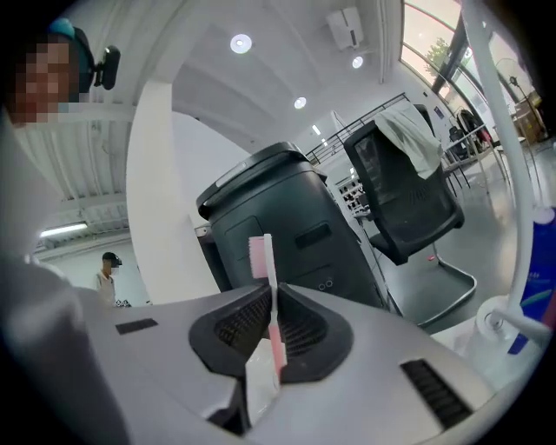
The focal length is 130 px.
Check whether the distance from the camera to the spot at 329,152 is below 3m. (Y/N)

N

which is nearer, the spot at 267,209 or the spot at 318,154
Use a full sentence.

Looking at the spot at 267,209 and the spot at 318,154, what sits nearer the lens is the spot at 267,209.

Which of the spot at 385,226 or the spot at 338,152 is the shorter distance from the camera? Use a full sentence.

Comparing how far the spot at 385,226 and the spot at 338,152 are from the camera, the nearer is the spot at 385,226.

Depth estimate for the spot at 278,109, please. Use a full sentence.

Along the camera's viewing axis, the spot at 278,109 is 4.36m out.

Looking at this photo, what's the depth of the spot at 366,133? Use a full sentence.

From where the picture was taken, the spot at 366,133 is about 0.40m away.

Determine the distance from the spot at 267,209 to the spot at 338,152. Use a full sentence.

A string stretched from the spot at 267,209 to the spot at 338,152 would measure 6.18m.

